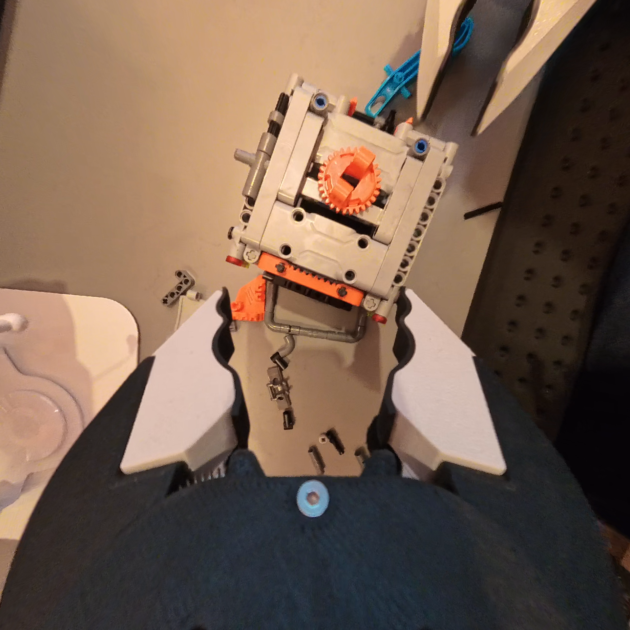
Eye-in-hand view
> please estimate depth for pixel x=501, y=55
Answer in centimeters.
21.0
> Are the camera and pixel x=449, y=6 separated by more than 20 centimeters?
no
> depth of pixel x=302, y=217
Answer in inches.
5.0
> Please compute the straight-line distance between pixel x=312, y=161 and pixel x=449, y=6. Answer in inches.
3.7
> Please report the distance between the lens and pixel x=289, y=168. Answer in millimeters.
119
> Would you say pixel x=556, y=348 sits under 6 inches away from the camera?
no
